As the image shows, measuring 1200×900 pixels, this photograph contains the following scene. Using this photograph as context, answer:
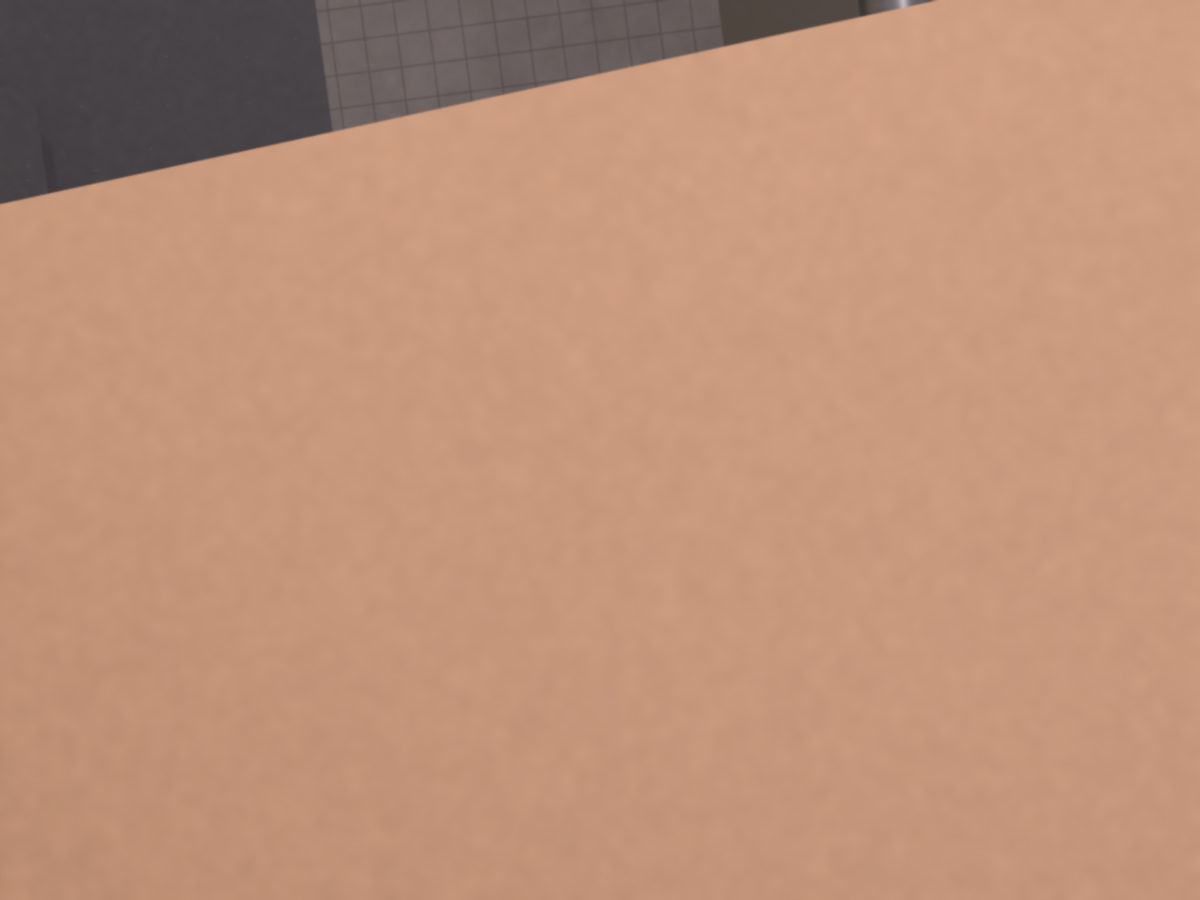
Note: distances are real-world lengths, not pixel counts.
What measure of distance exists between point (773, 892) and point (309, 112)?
111.1cm

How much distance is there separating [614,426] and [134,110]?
0.960 meters

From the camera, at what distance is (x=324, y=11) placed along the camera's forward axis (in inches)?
151.39

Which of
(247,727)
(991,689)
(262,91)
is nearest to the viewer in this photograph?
(991,689)

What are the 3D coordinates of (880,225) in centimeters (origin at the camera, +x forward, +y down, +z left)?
(57.3, -5.4, -6.7)

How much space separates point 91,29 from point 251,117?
0.140 m

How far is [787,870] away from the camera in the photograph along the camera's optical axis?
61.9cm

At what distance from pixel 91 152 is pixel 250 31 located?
17.0 centimetres

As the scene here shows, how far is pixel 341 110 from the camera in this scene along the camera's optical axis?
3.855 metres

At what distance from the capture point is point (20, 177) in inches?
55.93

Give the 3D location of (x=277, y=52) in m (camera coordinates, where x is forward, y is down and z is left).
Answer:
(1.629, -0.270, 0.219)

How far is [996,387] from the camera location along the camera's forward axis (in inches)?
21.91

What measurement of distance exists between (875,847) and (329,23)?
337.9cm

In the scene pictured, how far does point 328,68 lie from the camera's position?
3.851m

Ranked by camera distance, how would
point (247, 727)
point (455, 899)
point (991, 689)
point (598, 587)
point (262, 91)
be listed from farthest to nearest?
point (262, 91), point (247, 727), point (455, 899), point (598, 587), point (991, 689)

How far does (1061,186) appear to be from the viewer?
538 mm

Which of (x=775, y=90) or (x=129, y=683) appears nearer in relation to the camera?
(x=775, y=90)

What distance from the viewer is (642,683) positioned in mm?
645

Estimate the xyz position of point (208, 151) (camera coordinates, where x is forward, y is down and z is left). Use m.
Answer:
(1.574, -0.196, 0.257)

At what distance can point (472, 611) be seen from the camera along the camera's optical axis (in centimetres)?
68.7

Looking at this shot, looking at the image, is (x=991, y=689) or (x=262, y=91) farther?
(x=262, y=91)

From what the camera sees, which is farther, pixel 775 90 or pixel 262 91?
pixel 262 91

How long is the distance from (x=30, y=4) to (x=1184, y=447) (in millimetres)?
1091
